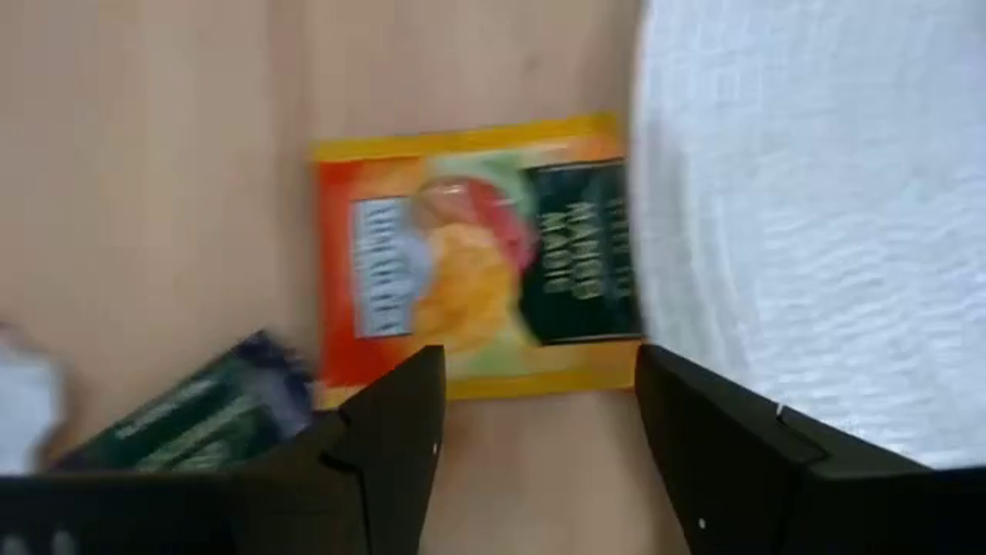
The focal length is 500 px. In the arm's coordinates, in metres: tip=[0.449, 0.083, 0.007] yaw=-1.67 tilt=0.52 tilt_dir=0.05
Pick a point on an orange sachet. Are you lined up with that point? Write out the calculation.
Orange sachet: pixel (470, 255)
Going straight down, the gripper lands at: (551, 363)
Error right in the image ≈ -0.020 m
Error up in the image ≈ 0.026 m
Image right, in the arm's axes = (cos(yaw), sin(yaw)) = (cos(-1.67), sin(-1.67)) = (-0.099, -0.995)
Image up, in the arm's axes = (-sin(yaw), cos(yaw)) = (0.995, -0.099)
Move = error right × image right + error up × image up = -0.020 × (-0.099, -0.995) + 0.026 × (0.995, -0.099) = (0.028, 0.017) m
Target = tip + move = (0.449, 0.083) + (0.028, 0.017) = (0.477, 0.100) m
Length of the move = √(0.028² + 0.017²) = 0.033 m
Lined up (within 0.02 m)? 0.033 ≥ 0.02, so no
